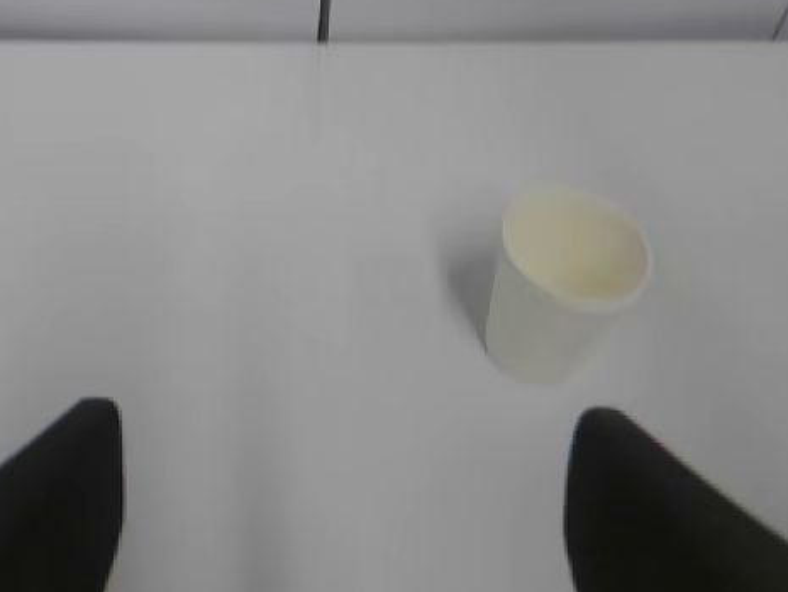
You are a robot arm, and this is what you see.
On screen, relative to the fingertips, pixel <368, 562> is lower.
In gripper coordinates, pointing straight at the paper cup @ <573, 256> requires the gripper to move down.
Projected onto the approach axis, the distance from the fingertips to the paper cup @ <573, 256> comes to 29.8 centimetres.
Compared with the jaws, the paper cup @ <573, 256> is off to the right.
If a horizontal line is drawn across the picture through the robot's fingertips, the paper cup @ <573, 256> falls above it.
